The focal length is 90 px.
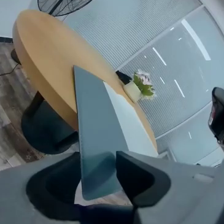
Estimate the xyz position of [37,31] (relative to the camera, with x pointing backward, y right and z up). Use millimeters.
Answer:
(-116, -151, 171)

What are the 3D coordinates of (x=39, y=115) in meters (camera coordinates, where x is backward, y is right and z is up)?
(-0.595, -0.570, -0.036)

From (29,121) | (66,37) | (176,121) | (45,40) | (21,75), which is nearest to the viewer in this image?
(45,40)

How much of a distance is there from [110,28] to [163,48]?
659 mm

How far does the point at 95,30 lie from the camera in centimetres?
87.7

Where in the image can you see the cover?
[92, 117]

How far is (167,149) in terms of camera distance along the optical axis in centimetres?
135.8

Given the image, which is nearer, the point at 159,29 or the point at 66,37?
the point at 66,37

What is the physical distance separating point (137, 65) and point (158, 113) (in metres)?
0.666

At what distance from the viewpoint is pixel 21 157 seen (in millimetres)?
389

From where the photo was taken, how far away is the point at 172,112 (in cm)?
114.9

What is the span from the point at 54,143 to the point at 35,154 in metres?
0.154

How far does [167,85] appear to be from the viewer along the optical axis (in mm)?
1035

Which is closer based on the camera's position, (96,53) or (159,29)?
(96,53)

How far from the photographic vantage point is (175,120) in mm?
1178

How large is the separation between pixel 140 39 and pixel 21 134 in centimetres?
144.0

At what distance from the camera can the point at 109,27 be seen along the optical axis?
85.2 cm

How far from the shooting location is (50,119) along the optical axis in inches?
25.88
